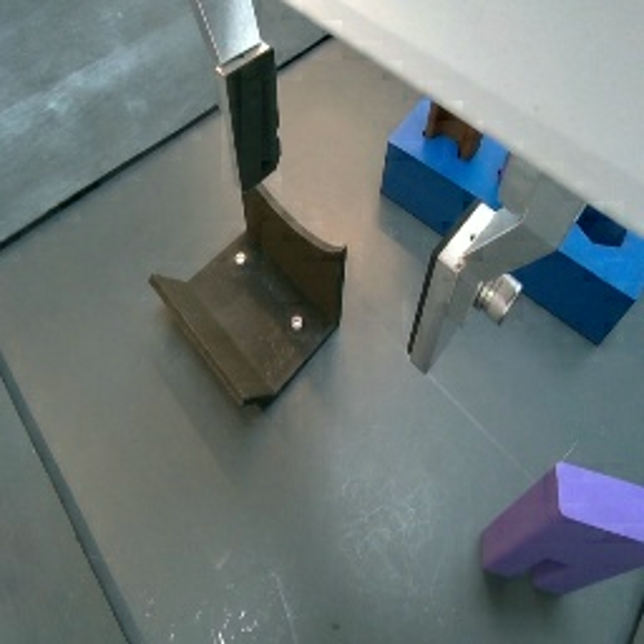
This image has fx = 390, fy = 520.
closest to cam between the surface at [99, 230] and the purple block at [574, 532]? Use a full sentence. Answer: In the depth comparison of the surface at [99, 230] and the purple block at [574, 532], the closer one is the purple block at [574, 532].
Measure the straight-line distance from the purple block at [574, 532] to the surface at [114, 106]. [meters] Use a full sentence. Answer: The vector from the purple block at [574, 532] to the surface at [114, 106] has a length of 0.487m.
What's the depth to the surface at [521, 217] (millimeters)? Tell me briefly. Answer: The camera is separated from the surface at [521, 217] by 92mm.
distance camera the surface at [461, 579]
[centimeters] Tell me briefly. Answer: The surface at [461, 579] lies at roughly 25.9cm from the camera.
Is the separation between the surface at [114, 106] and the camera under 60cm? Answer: yes
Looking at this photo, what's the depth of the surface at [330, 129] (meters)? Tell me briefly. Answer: The depth of the surface at [330, 129] is 0.466m.
